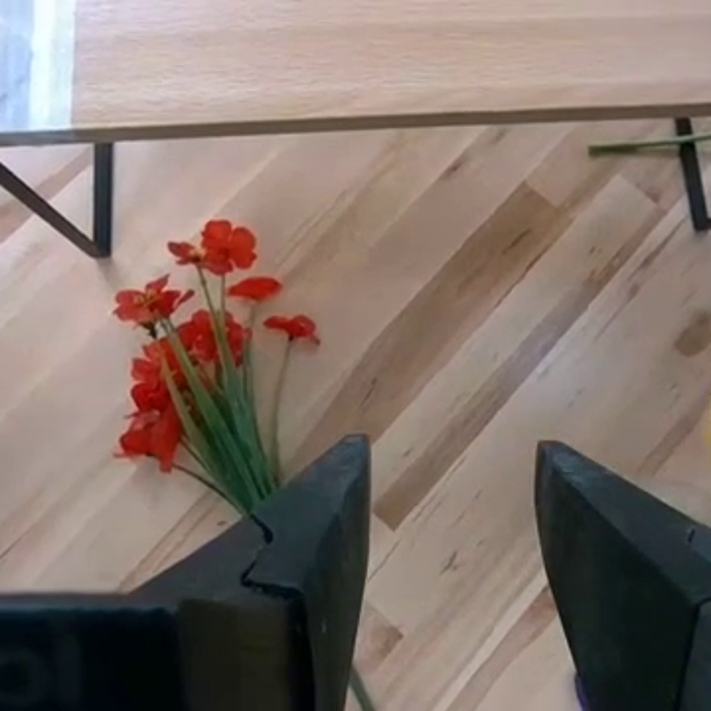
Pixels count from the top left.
approach-axis distance from the fingertips to the red spray seen at (206, 346): 25.7 centimetres
lateral correction for the red spray seen at (206, 346): Left
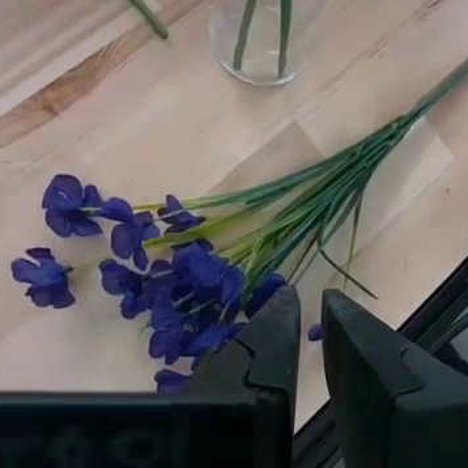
approach-axis distance from the fingertips to the purple spray seen at (182, 264): 6.3 centimetres
lateral correction for the purple spray seen at (182, 264): Left
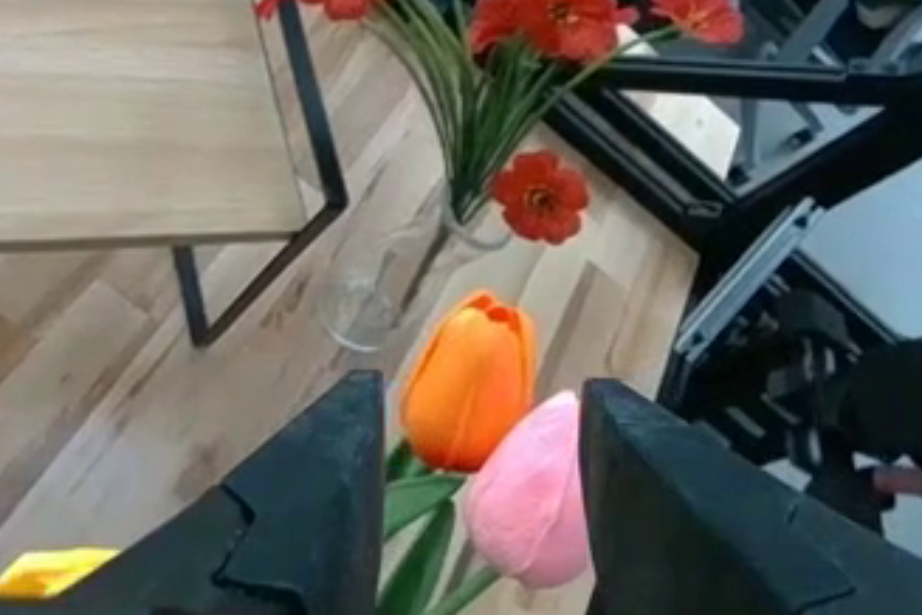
approach-axis distance from the fingertips to the tulips: 10.3 centimetres
lateral correction for the tulips: Right
